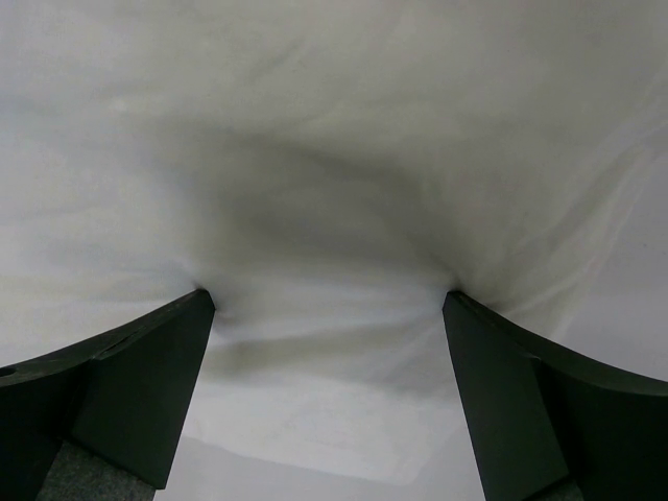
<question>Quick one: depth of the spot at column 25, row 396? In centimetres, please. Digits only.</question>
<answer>6.3</answer>
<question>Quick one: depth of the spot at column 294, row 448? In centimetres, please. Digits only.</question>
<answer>20.4</answer>
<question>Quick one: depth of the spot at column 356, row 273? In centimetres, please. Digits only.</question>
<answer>14.0</answer>
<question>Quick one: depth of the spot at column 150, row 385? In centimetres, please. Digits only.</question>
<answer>10.4</answer>
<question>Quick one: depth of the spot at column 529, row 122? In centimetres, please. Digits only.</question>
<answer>11.1</answer>
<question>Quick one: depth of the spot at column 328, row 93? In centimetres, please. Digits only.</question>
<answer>10.6</answer>
